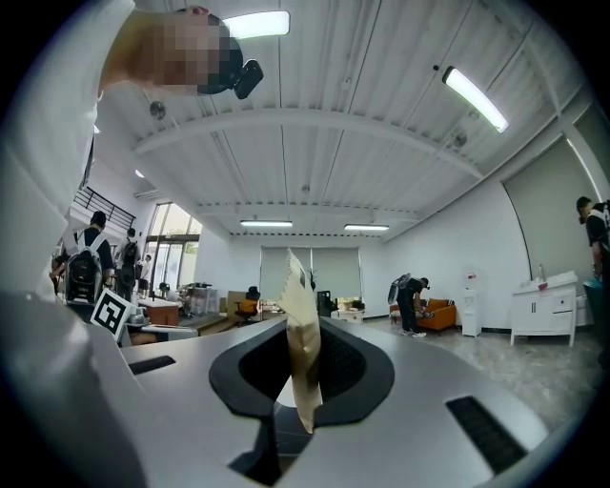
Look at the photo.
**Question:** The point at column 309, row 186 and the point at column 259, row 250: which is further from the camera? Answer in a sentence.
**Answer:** The point at column 259, row 250 is further away.

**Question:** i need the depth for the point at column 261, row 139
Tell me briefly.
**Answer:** Somewhere near 1.57 metres.

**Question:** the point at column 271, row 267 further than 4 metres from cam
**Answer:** yes

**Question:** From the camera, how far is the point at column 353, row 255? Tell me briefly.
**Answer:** 5.08 metres or so.

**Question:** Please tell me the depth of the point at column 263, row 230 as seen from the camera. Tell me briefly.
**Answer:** Looks like 4.49 metres.

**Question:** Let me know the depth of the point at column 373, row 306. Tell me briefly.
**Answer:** Somewhere near 4.44 metres.

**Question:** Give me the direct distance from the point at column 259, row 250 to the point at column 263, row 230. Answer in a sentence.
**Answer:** The distance is about 0.74 metres.

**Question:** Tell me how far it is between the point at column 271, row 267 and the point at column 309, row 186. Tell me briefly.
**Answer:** Around 3.11 metres, point to point.

